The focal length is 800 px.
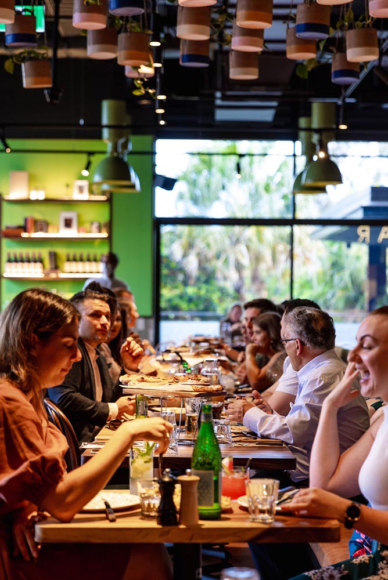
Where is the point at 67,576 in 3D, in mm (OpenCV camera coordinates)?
(-384, 870, 2428)

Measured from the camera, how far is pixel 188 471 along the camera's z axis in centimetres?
232

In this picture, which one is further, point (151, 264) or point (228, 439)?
point (151, 264)

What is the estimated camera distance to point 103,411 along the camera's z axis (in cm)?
414

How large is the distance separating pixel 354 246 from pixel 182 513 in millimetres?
10265

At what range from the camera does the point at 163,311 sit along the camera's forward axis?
39.8 ft

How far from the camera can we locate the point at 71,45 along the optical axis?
10.7 meters

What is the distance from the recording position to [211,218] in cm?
1195

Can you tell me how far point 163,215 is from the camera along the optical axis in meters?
11.9

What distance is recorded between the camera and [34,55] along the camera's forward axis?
5.74 metres

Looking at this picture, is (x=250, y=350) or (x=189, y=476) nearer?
(x=189, y=476)

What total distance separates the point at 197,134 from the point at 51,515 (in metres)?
10.3

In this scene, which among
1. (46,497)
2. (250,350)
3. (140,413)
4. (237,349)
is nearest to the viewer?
(46,497)

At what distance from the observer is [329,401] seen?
2596mm

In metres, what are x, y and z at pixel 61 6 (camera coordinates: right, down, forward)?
(-1.52, -3.25, 9.16)

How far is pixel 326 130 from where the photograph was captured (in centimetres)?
854

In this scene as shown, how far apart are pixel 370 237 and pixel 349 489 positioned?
983 cm

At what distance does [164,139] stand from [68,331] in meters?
9.83

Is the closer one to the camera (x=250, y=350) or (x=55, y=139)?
(x=250, y=350)

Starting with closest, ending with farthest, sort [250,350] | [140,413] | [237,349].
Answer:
[140,413] < [250,350] < [237,349]

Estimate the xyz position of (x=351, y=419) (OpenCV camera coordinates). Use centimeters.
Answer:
(69, 57, 349)

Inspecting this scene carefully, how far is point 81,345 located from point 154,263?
7.39 m

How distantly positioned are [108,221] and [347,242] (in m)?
3.60
